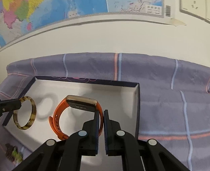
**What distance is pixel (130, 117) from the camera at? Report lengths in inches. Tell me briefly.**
Relative to the camera, pixel (130, 117) sits at a depth of 7 inches.

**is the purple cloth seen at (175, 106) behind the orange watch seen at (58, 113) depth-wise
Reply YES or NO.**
YES

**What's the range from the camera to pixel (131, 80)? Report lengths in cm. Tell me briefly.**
Pixel (131, 80) appears at a camera distance of 29 centimeters.

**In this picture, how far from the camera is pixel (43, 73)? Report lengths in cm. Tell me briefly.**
The distance between the lens and pixel (43, 73) is 36 centimeters.

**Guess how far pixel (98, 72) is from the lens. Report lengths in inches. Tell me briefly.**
Relative to the camera, pixel (98, 72) sits at a depth of 12 inches.

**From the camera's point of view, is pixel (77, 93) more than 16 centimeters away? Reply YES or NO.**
YES

